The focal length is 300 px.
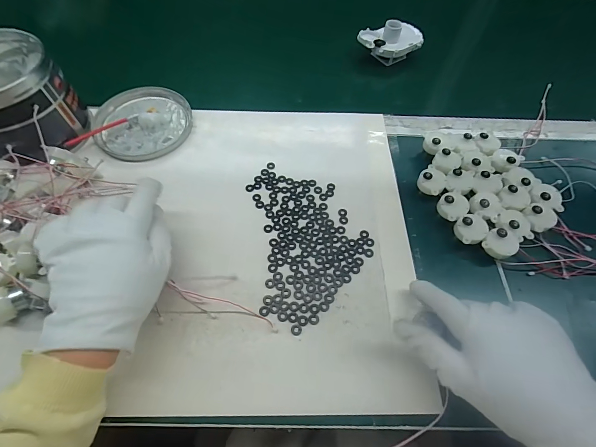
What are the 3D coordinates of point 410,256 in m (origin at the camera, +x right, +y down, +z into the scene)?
(0.127, 0.037, 0.341)

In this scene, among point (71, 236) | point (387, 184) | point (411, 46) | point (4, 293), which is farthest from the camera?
point (411, 46)

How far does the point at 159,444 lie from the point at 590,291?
73.3 cm

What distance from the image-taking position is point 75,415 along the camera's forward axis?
0.21 metres

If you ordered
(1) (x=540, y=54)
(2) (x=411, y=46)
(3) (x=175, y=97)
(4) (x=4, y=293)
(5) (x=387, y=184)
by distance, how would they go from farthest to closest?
1. (1) (x=540, y=54)
2. (2) (x=411, y=46)
3. (3) (x=175, y=97)
4. (5) (x=387, y=184)
5. (4) (x=4, y=293)

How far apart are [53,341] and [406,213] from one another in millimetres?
354

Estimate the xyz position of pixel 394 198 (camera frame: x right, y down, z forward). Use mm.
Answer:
(120, -31, 378)

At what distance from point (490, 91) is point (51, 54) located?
1527mm

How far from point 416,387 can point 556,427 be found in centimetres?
10.0

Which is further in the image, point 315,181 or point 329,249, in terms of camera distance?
point 315,181

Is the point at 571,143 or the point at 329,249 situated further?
the point at 571,143

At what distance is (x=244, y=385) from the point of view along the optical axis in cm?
27.3

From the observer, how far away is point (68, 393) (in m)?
0.21

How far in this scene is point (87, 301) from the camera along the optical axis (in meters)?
0.23

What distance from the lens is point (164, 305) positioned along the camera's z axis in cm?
30.3

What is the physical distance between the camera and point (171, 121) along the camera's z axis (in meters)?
0.43

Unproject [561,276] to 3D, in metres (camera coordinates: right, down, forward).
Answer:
(0.287, 0.057, 0.330)

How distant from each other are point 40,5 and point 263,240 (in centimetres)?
135.2

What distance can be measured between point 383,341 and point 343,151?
24.5 cm

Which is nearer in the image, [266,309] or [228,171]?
[266,309]

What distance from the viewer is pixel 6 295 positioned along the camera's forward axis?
28.3 centimetres

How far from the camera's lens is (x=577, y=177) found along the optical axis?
384mm

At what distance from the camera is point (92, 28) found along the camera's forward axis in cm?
124.5
